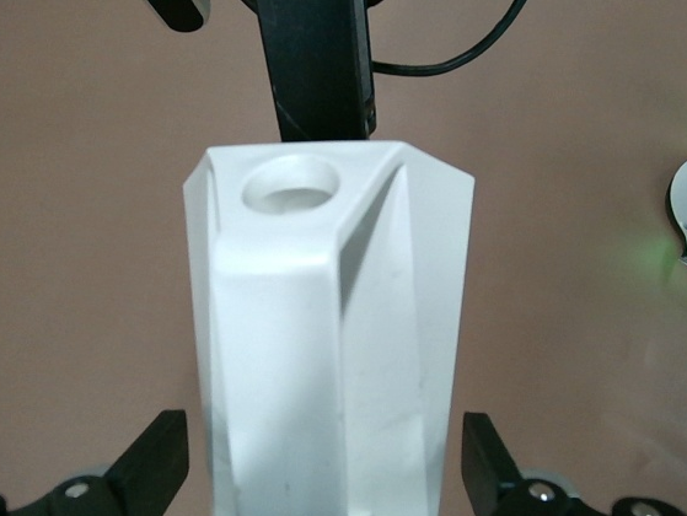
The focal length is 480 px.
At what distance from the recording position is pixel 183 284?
582 mm

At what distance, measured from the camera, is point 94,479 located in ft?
0.364

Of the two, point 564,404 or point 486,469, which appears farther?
point 564,404

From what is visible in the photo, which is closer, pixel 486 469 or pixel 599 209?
pixel 486 469

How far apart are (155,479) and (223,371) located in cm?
4.5

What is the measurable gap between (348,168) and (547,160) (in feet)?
2.004

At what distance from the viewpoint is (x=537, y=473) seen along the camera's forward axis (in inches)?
22.34

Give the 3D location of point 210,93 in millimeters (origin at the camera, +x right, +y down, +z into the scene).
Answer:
(-174, -216, 629)

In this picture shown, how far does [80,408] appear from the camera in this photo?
0.546m

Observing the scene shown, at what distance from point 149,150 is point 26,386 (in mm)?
312

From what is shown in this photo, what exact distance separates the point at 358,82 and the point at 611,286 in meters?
0.581

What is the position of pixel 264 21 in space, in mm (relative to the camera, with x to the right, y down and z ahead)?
(-29, -87, 175)

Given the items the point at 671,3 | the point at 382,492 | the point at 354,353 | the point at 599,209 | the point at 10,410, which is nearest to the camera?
the point at 354,353

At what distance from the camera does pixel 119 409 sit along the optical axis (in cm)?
54.9

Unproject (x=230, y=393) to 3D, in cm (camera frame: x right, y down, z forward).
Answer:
(-2.6, 3.1, 11.0)

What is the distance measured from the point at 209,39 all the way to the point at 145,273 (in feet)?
1.064

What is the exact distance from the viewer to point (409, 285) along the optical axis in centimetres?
14.8

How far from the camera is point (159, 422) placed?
0.461ft

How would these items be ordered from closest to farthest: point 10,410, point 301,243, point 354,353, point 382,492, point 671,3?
point 301,243, point 354,353, point 382,492, point 10,410, point 671,3

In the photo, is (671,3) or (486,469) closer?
(486,469)

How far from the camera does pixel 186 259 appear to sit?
0.588m

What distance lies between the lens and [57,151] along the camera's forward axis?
59.7 cm

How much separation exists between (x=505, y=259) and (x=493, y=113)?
20.8 cm
